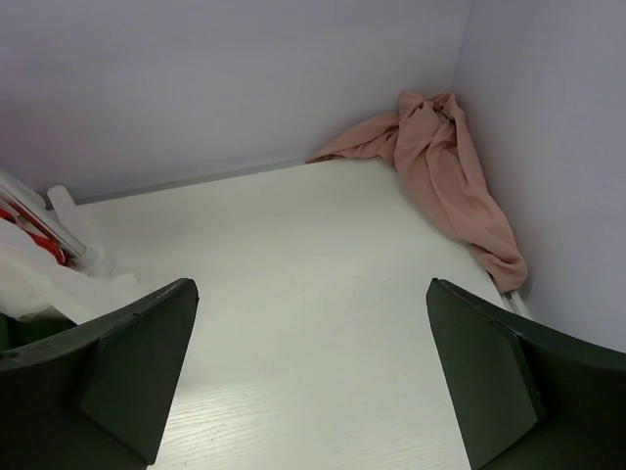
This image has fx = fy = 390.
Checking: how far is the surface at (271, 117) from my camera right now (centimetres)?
Roughly 63.3cm.

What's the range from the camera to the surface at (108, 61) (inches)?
Roughly 20.4in.

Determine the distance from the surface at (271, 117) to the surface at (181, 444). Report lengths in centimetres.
Roughly 47.9cm.

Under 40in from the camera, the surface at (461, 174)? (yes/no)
Yes.

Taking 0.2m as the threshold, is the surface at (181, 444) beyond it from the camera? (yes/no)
Yes.

